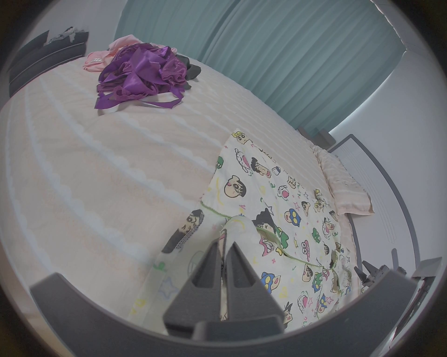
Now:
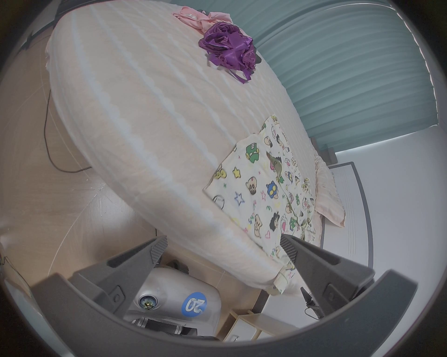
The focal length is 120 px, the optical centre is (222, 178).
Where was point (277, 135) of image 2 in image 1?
[253, 160]
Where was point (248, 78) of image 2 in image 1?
[180, 97]
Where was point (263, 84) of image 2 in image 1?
[213, 95]
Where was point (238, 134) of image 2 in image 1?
[152, 227]
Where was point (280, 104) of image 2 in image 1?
[247, 109]
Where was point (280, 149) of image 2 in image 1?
[264, 181]
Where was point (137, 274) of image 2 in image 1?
on the gripper
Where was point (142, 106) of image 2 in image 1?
out of view
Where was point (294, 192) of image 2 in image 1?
[309, 231]
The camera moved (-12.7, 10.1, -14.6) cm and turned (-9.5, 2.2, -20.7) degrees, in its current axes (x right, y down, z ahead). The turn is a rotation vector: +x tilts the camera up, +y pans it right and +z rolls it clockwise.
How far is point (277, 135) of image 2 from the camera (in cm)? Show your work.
In image 1: (253, 160)
Lens distortion: too large to triangulate
Depth ≈ 41.8 cm
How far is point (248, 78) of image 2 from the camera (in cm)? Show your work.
In image 1: (180, 97)
Lens distortion: too large to triangulate
Depth ≈ 36.5 cm
